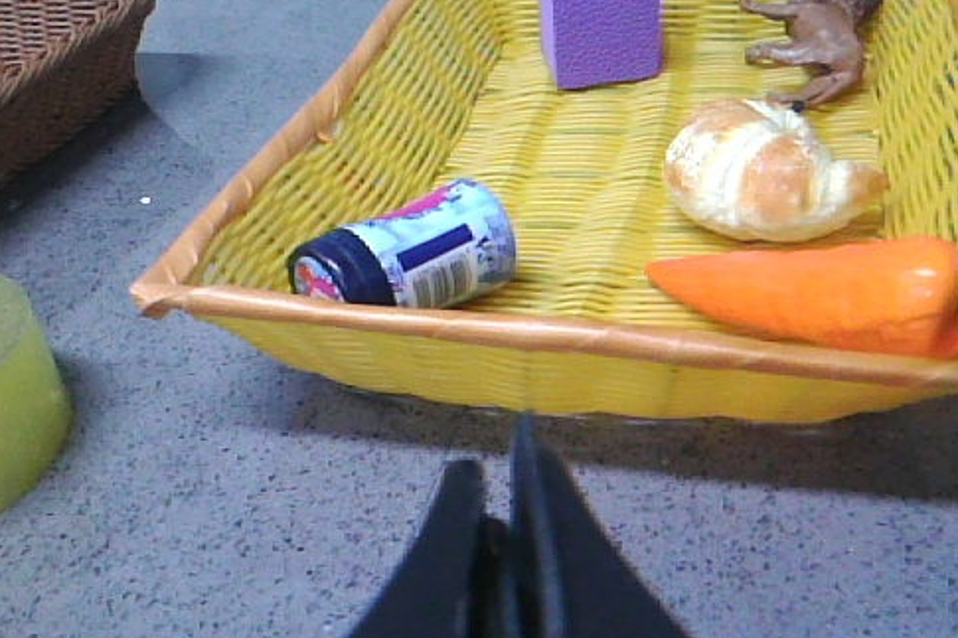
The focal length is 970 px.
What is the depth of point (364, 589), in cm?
30.2
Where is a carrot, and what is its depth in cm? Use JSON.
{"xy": [812, 297], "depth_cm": 31.7}
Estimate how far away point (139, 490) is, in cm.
34.6
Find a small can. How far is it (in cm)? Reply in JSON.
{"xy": [407, 247], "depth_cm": 36.3}
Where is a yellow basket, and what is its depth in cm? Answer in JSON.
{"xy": [457, 328], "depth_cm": 29.8}
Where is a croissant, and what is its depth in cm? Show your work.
Location: (759, 170)
Edge pixels: (686, 126), (836, 230)
Size in the image = √((836 − 686)² + (230 − 126)²) = 183 px
Physical size ≈ 7.6 cm
Distance = focal length × physical size ÷ size in the image = 970 × 7.6 ÷ 183 = 40.3 cm
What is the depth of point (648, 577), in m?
0.296
